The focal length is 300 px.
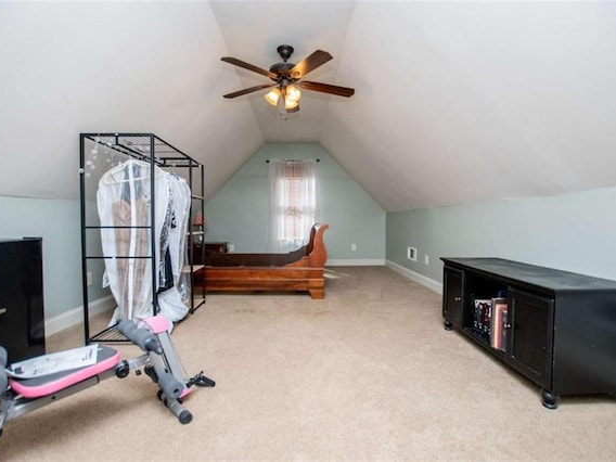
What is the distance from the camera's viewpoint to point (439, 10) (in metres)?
1.71

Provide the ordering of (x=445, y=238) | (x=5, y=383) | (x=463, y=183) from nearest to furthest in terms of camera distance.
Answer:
(x=5, y=383) < (x=463, y=183) < (x=445, y=238)

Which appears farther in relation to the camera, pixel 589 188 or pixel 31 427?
pixel 589 188

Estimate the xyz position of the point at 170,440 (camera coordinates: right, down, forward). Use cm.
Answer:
(-57, 86, 124)

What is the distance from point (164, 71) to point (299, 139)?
342 cm

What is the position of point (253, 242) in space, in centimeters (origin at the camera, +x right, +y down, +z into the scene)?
(-106, 22, 584)

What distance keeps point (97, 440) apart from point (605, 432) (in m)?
2.13

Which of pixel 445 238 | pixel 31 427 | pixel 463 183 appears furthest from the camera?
pixel 445 238

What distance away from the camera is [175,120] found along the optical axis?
2859 mm

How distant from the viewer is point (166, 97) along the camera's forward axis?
2513 millimetres

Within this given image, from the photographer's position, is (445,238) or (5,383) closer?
(5,383)

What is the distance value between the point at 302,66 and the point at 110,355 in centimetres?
210

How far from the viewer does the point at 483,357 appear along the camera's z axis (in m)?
2.01

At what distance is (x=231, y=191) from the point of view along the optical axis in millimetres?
5797

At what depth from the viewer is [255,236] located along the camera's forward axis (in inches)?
230

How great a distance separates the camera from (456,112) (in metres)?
2.23

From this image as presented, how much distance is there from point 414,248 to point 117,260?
3.77 metres

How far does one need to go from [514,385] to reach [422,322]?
998 millimetres

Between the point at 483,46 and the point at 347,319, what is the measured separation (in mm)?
2188

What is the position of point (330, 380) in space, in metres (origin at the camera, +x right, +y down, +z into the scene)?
(0.12, 0.84, 1.71)

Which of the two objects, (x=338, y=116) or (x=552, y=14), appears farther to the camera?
(x=338, y=116)

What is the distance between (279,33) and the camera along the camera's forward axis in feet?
7.79

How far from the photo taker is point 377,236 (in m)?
5.94
